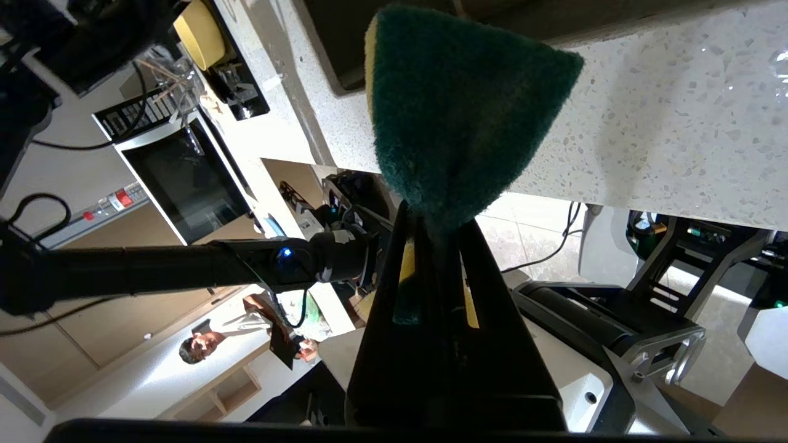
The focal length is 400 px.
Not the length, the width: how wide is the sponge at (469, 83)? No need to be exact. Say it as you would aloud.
four centimetres
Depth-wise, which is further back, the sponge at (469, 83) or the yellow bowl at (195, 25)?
the yellow bowl
